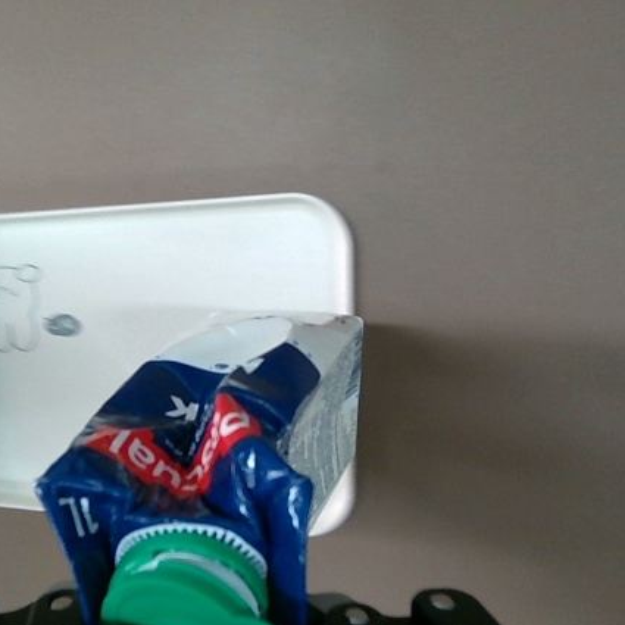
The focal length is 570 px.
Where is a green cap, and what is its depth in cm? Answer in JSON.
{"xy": [184, 609], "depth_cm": 9.1}
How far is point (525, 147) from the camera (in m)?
0.306
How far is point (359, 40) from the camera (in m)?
0.317
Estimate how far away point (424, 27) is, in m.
0.307
